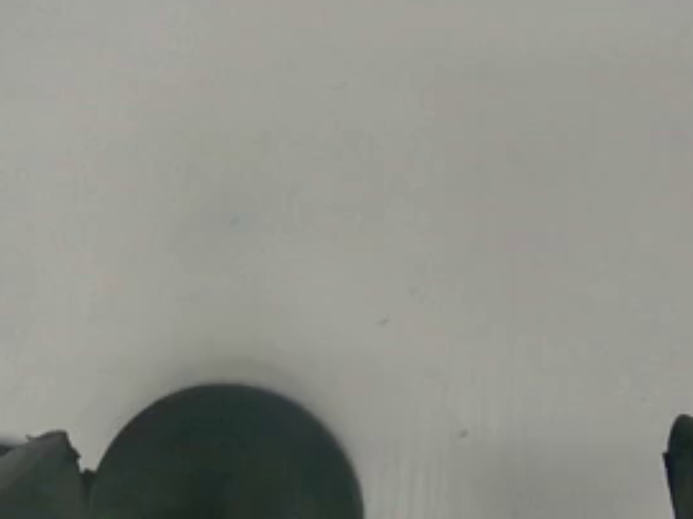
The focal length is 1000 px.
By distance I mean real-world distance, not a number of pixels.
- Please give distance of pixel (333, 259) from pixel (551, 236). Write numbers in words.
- eighty-six millimetres
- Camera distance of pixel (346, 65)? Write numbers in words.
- four hundred twenty millimetres
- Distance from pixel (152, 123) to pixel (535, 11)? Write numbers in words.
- one hundred sixty-seven millimetres
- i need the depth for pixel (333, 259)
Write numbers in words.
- four hundred two millimetres
